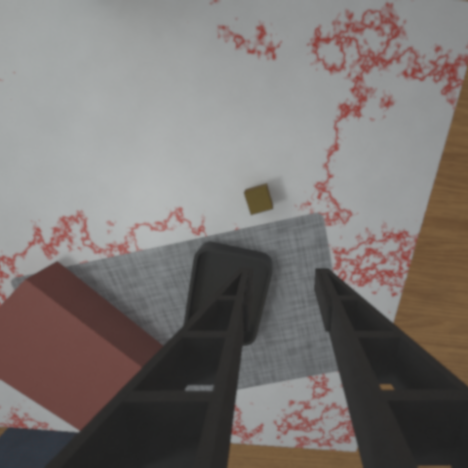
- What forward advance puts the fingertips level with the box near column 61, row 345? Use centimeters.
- Approx. 23.0 cm.
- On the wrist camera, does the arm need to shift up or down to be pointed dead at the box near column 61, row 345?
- Down.
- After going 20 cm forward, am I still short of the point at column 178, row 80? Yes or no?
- Yes.
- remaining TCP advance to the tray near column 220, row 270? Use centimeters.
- Approx. 28.9 cm.
